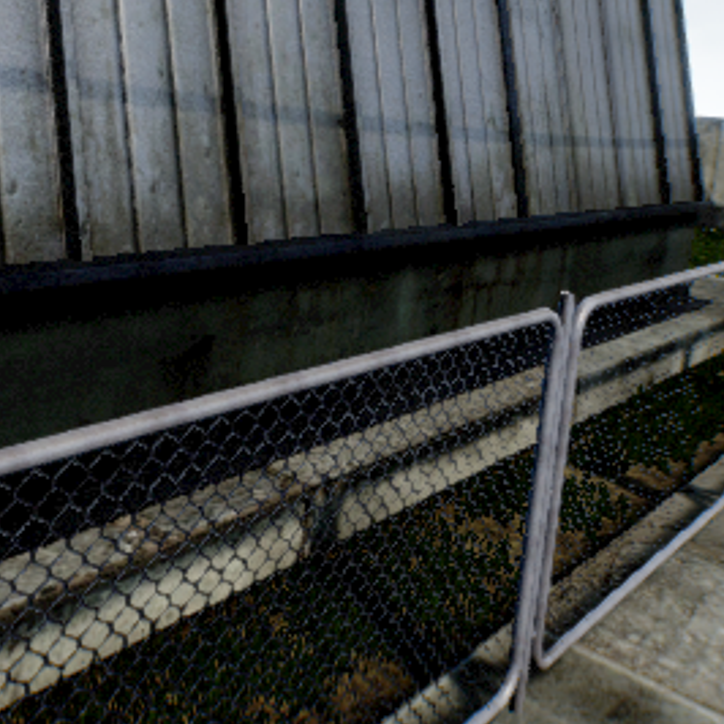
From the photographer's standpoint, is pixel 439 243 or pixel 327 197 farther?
pixel 439 243

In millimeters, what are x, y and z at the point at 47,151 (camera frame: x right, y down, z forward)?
(-1861, -1247, 4804)

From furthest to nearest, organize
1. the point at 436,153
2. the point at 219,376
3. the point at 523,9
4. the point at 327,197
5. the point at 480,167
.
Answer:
the point at 523,9, the point at 480,167, the point at 436,153, the point at 327,197, the point at 219,376

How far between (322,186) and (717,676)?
4026 mm

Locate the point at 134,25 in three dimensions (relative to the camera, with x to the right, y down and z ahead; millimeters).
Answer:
(-1484, -2208, 5285)

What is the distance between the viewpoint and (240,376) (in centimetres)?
650

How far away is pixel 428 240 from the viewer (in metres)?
7.74

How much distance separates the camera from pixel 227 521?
5506mm

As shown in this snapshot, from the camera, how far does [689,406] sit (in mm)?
10919

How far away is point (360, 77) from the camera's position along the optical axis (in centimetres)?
730

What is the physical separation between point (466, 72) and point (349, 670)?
5.86 m

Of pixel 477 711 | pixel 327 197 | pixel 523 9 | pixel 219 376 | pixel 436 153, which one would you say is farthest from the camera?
pixel 523 9

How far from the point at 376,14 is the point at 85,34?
10.8 feet

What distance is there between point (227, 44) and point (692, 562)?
4993mm

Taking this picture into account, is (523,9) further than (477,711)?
Yes

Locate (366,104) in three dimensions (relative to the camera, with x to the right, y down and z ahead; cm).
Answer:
(2, -224, 736)

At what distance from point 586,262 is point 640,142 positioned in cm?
243

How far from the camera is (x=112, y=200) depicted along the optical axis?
17.1 ft

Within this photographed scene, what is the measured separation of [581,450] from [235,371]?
3.94 metres

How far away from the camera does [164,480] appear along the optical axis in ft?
19.0

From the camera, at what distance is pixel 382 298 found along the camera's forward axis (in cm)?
778

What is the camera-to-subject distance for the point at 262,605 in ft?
19.6

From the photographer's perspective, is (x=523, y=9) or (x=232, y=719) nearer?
(x=232, y=719)
